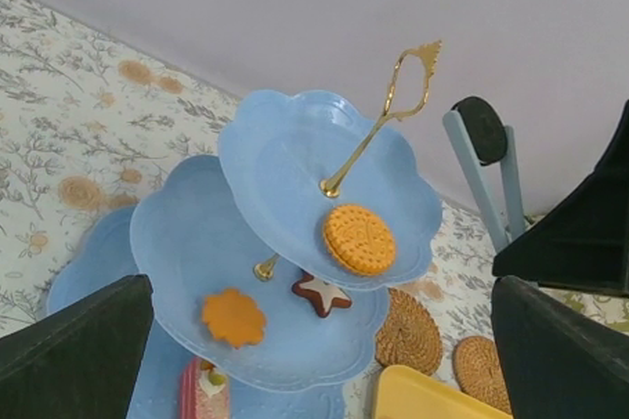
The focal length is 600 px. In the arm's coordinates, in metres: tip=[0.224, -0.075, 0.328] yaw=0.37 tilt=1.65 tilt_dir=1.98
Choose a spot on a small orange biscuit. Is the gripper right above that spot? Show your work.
Small orange biscuit: pixel (360, 239)
Going straight down, the gripper lands: below the image
Gap right in the image ≈ 0.084 m
Gap up in the image ≈ 0.147 m
Image right, in the arm's axes = (cos(yaw), sin(yaw)) = (cos(0.37), sin(0.37)) = (0.932, 0.362)
Image up, in the arm's axes = (-sin(yaw), cos(yaw)) = (-0.362, 0.932)
Move = gap right × image right + gap up × image up = 0.084 × (0.932, 0.362) + 0.147 × (-0.362, 0.932) = (0.025, 0.167) m
Target = tip + move = (0.224, -0.075) + (0.025, 0.167) = (0.249, 0.092) m
Distance to move = √(0.025² + 0.167²) = 0.169 m
Lined up (within 0.02 m)? 0.169 ≥ 0.02, so no
